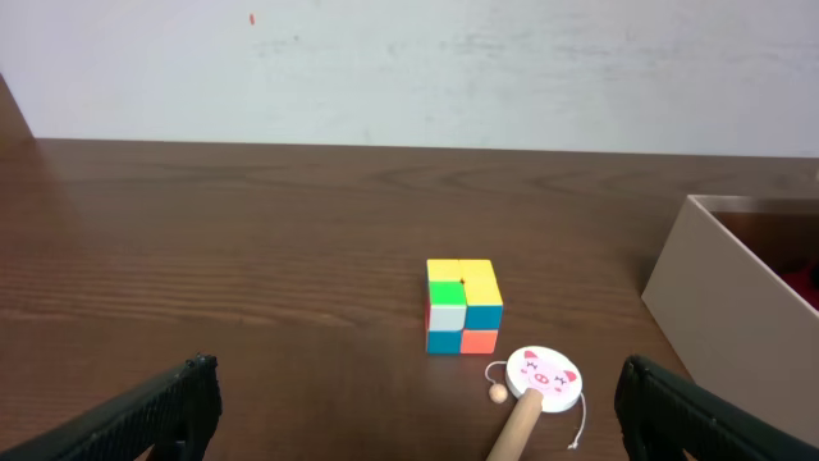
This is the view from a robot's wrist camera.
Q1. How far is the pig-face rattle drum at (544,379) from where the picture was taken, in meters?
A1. It's roughly 0.277 meters from the lens.

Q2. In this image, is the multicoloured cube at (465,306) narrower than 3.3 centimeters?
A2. No

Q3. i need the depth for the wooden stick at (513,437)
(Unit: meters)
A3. 0.242 meters from the camera.

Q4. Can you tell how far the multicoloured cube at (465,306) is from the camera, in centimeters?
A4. 27.9 centimeters.

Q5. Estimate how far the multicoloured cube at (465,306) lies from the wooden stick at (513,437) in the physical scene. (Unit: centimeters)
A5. 8.3 centimeters or so.

